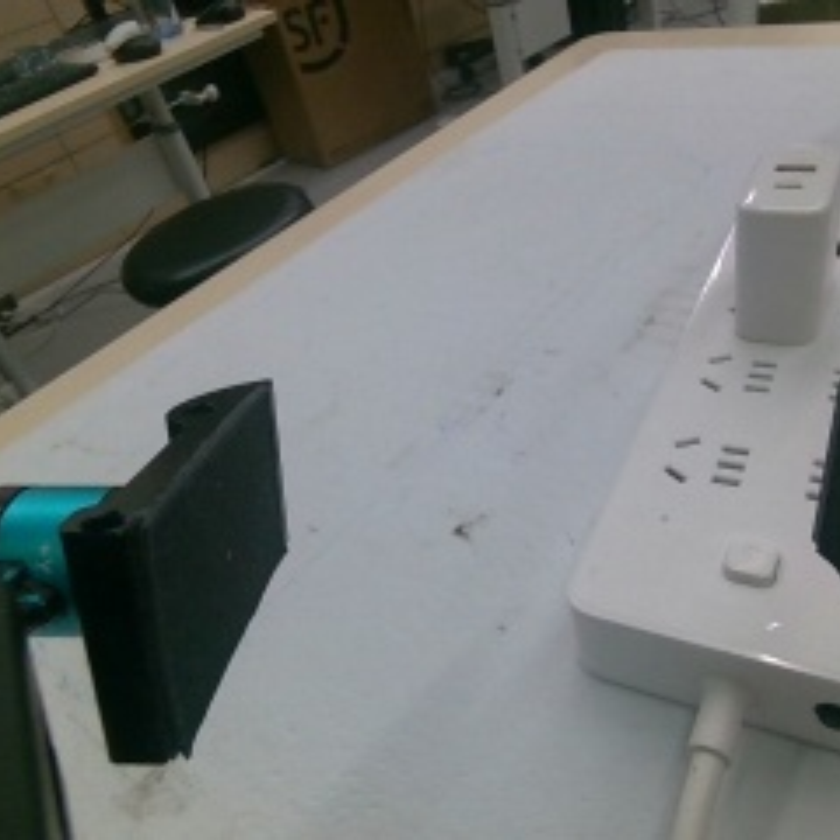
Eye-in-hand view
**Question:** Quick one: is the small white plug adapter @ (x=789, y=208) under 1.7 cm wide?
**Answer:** no

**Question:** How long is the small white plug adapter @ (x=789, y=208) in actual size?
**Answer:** around 6.3 cm

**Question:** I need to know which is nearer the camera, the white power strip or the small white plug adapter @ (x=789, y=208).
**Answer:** the white power strip

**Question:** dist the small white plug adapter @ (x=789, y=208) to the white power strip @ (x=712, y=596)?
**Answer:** around 11.9 cm

